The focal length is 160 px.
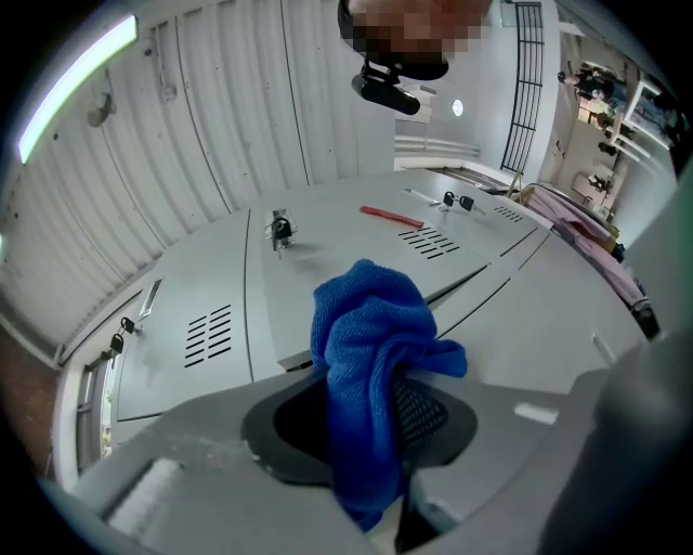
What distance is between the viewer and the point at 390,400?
0.264 feet

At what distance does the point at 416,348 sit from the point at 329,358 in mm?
52

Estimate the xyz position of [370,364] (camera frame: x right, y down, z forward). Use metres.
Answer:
(0.011, 0.045, 0.082)

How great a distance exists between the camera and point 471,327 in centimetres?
11.7

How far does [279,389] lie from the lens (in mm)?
65

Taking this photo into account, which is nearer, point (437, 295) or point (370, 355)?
point (370, 355)

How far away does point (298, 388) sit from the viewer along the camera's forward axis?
6.8 centimetres

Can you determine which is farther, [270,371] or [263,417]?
[270,371]

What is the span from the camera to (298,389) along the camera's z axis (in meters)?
0.07

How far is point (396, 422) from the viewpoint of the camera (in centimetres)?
7.6

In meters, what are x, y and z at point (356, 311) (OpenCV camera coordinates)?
(0.003, 0.017, 0.089)

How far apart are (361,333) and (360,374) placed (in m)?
0.02

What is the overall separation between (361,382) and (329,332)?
0.107ft

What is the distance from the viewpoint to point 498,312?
0.12 metres

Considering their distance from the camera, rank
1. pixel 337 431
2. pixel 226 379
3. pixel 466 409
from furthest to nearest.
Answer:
pixel 226 379, pixel 337 431, pixel 466 409

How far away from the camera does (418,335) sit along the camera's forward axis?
9.1 cm

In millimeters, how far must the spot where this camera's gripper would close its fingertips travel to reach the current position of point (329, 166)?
735

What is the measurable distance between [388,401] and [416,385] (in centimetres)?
2.4

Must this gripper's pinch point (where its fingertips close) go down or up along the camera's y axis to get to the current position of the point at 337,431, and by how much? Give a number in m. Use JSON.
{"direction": "down", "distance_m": 0.037}

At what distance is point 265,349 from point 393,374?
101mm

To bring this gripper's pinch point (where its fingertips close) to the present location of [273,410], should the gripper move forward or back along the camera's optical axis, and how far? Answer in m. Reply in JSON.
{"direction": "back", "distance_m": 0.059}

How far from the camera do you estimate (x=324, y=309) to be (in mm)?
93

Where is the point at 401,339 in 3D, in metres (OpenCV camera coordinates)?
(0.028, 0.033, 0.086)

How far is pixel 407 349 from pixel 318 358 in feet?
0.17

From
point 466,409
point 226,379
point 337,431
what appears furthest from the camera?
point 226,379

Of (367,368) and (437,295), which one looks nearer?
(367,368)

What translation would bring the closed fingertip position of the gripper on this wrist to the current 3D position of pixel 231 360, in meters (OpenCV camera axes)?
(-0.111, 0.016, 0.004)
